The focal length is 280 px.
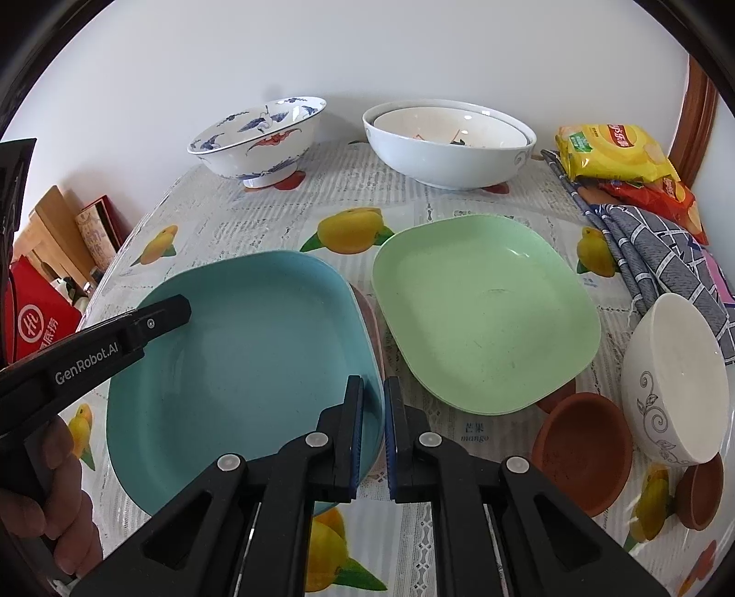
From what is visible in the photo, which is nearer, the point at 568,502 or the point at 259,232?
the point at 568,502

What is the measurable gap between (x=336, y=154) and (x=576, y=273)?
0.332 meters

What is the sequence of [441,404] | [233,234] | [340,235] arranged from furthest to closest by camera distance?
[233,234]
[340,235]
[441,404]

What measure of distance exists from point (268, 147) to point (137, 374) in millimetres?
240

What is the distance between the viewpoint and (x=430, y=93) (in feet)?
1.035

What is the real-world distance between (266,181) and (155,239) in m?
0.167

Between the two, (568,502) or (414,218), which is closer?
(568,502)

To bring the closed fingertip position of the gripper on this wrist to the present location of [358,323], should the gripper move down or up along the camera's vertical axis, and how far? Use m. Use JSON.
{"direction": "up", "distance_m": 0.032}

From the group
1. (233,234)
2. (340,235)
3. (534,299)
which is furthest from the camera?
(233,234)

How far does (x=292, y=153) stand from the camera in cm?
27.0

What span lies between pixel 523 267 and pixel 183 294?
9.88 inches

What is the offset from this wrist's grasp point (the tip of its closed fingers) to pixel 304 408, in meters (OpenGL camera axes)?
(-0.037, -0.013, -0.010)

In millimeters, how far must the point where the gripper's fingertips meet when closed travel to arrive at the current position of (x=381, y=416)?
27

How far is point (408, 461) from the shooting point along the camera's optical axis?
0.231ft

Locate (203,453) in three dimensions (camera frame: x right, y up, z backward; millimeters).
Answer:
(-93, -76, -120)

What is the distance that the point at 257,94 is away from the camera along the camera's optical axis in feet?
1.032

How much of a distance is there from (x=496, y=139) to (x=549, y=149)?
155mm

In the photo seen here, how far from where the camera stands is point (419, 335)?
0.183 m

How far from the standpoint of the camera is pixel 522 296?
194mm

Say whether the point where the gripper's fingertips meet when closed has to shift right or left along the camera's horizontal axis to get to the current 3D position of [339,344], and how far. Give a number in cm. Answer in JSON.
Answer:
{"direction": "left", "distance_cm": 1.9}

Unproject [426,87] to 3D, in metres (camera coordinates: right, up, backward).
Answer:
(0.077, 0.326, -0.308)

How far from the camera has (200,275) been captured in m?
0.148

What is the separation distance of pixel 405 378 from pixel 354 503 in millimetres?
80

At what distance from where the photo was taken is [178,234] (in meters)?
0.273

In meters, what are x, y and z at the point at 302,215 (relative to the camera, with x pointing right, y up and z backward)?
(-0.070, 0.096, -0.262)

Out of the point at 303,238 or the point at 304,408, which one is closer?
the point at 304,408

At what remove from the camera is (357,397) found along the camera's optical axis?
0.096 meters
